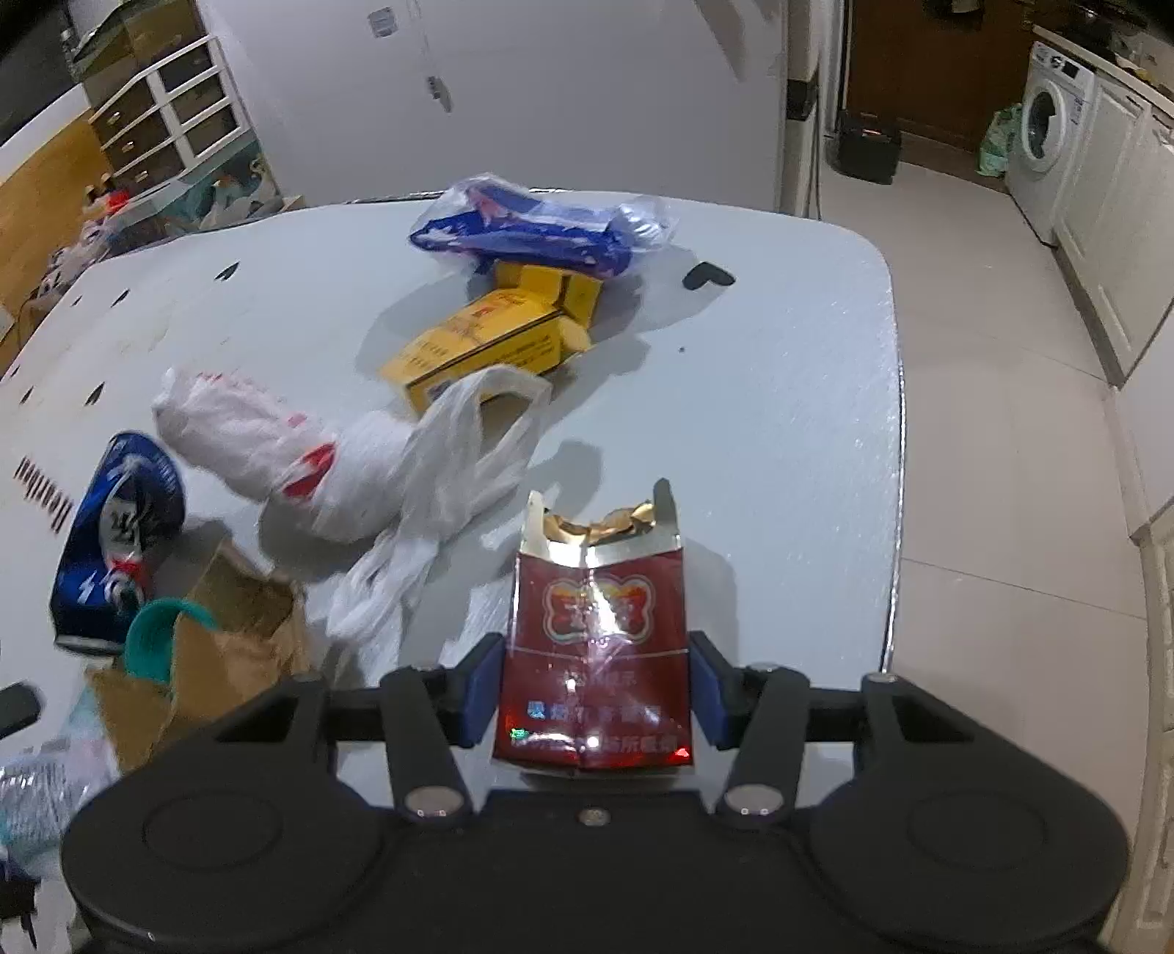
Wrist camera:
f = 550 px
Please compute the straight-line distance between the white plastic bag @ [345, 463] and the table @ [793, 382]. approximately 187 millimeters
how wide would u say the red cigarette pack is approximately 46 millimeters
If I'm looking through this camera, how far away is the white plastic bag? approximately 184 millimeters
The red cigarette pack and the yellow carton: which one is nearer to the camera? the red cigarette pack
